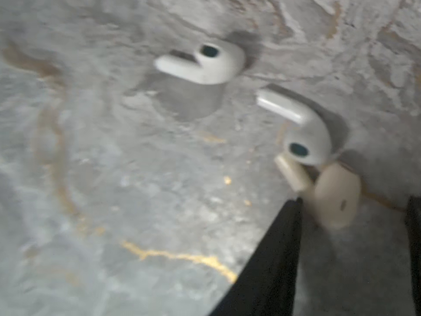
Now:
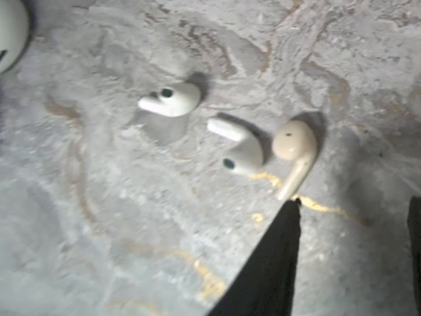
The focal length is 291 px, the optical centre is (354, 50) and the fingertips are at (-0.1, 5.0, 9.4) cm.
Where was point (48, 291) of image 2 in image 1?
[3, 310]
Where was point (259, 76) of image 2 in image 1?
[324, 43]
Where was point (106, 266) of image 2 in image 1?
[96, 276]
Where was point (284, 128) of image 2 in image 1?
[355, 109]
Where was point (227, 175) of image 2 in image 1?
[276, 163]
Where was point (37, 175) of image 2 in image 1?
out of view
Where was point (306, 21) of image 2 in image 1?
out of view
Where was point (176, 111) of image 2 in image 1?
[212, 77]
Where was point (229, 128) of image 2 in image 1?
[288, 104]
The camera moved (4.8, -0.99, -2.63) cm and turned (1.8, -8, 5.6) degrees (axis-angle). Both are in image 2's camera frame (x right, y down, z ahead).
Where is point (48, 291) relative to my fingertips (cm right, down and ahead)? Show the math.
Same point in image 1: (3, 310)
Lens distortion: small
Corrected for the turn = (3, 310) rotated by (-1.8, 8, -5.6) degrees = (104, 318)
Parallax in x = 104 - 48 = 56 px
Pixels from centre = 104 - 354 = -250 px
Depth = (focal length × move right - pixels from centre × move ahead) / parallax = (291 × 4.8 - (-250) × (-2.63)) / 56 = (1396.8 - 657.5) / 56 = 739.3 / 56 = 13.2 cm
Right of the camera ≈ -13.9 cm
Down from the camera ≈ 10.3 cm
Offset = (right, down, depth) - fingertips = (-13.9, 10.3, 13.2) - (-0.1, 5.0, 9.4) = (-13.8, 5.3, 3.8) cm
Would closing now pinch that exact spot? no
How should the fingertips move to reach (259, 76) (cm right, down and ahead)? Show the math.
Same point in image 1: (324, 43)
Lens distortion: small
Corrected for the turn = (324, 43) rotated by (-1.8, 8, -5.6) degrees = (365, 53)
Parallax in x = 365 - 259 = 106 px
Pixels from centre = 365 - 354 = 11 px
Depth = (focal length × move right - pixels from centre × move ahead) / parallax = (291 × 4.8 - 11 × (-2.63)) / 106 = (1396.8 - (-28.93)) / 106 = 1425.73 / 106 = 13.5 cm
Right of the camera = (x - centre x) × depth / focal length = (259 - 354) × 13.5 / 291 = -4.4 cm
Down from the camera = (y - centre y) × depth / focal length = (76 - 50) × 13.5 / 291 = 1.2 cm
Offset = (right, down, depth) - fingertips = (-4.4, 1.2, 13.5) - (-0.1, 5.0, 9.4) = (-4.3, -3.8, 4.1) cm
Would closing now pinch that exact spot? no
